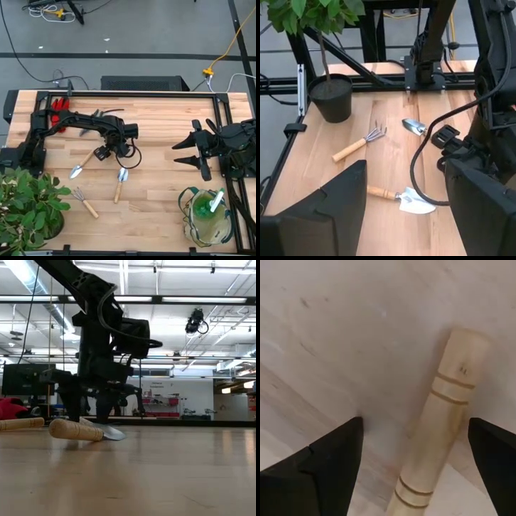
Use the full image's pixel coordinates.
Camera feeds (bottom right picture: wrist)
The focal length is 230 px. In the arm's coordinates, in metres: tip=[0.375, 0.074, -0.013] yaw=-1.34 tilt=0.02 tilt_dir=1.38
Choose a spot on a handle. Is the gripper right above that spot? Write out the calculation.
Handle: pixel (441, 420)
Where the gripper would land: (418, 430)
Gap right in the image ≈ 0.008 m
Gap up in the image ≈ 0.012 m
Image right, in the arm's axes = (cos(yaw), sin(yaw)) = (cos(-1.34), sin(-1.34)) = (0.229, -0.973)
Image up, in the arm's axes = (-sin(yaw), cos(yaw)) = (0.973, 0.229)
Move = gap right · image right + gap up · image up = 0.008 · (0.229, -0.973) + 0.012 · (0.973, 0.229) = (0.014, -0.005) m
Target = tip + move = (0.375, 0.074) + (0.014, -0.005) = (0.389, 0.069) m
Distance to move = √(0.014² + (-0.005)²) = 0.015 m
Lined up (within 0.02 m)? 0.015 < 0.02, so yes
